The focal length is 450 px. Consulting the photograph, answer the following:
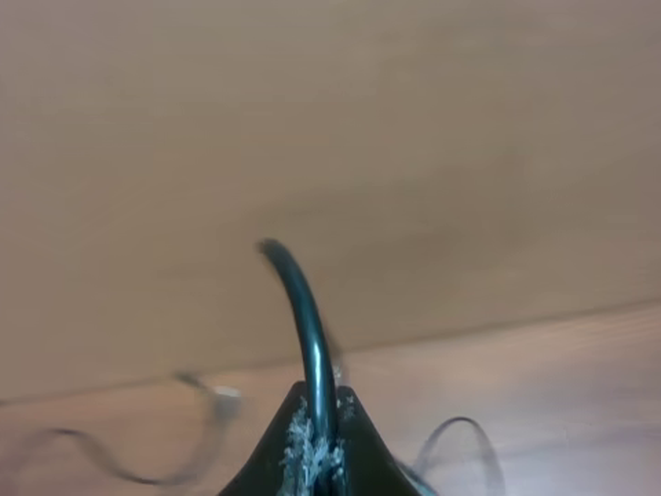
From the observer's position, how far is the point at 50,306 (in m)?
0.568

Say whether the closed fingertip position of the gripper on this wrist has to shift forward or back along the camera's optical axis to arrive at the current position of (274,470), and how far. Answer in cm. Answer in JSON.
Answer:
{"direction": "back", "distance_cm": 3.5}

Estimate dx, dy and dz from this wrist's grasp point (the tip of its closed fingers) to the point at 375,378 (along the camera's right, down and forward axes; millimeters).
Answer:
(63, 148, 529)

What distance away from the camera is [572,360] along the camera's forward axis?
0.580m

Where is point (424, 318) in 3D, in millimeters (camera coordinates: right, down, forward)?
(130, 98, 620)

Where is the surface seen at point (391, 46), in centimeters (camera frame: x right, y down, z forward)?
(4.8, -15.9, 35.1)

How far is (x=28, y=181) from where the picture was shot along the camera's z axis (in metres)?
0.433

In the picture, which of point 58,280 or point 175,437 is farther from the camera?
point 175,437

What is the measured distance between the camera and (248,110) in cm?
38.7

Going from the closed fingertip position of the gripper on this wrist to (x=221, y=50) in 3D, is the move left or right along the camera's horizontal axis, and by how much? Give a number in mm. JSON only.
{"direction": "left", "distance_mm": 85}

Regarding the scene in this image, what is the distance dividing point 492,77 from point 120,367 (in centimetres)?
63.5

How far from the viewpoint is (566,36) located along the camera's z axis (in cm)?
35.1

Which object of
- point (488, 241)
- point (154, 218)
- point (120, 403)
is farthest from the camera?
point (120, 403)

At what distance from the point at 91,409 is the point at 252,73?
596 millimetres

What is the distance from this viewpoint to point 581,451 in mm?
508

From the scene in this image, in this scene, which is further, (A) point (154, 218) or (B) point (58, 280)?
(B) point (58, 280)

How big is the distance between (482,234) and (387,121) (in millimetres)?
191

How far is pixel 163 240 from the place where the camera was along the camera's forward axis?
49.4 cm

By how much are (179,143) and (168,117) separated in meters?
0.027

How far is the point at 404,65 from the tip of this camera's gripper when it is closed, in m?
0.330

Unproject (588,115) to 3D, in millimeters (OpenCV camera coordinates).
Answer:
(234, -121, 403)

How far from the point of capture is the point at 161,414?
65.8 cm

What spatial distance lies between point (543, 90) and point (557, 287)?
0.981ft

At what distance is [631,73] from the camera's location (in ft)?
1.234

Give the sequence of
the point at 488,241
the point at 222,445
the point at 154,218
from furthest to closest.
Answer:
the point at 222,445 → the point at 488,241 → the point at 154,218

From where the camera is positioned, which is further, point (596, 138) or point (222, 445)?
point (222, 445)

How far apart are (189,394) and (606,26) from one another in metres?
0.665
